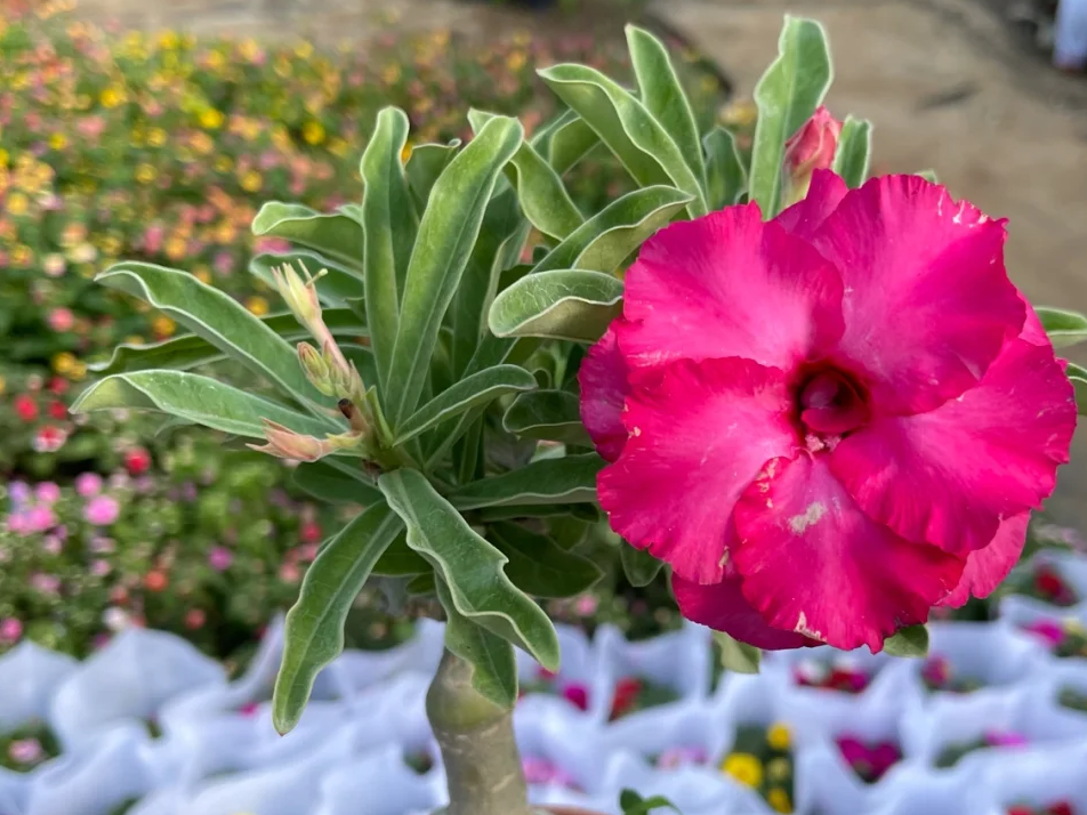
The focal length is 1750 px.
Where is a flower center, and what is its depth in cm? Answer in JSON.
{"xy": [832, 403], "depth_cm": 28.4}
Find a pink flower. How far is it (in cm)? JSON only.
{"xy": [828, 411], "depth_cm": 28.2}
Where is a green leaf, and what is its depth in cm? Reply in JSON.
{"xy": [444, 257], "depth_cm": 33.9}
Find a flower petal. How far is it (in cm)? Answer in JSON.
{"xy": [965, 454], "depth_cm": 27.1}
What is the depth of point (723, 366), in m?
0.27
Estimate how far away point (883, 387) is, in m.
0.28
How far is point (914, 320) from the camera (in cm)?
27.3
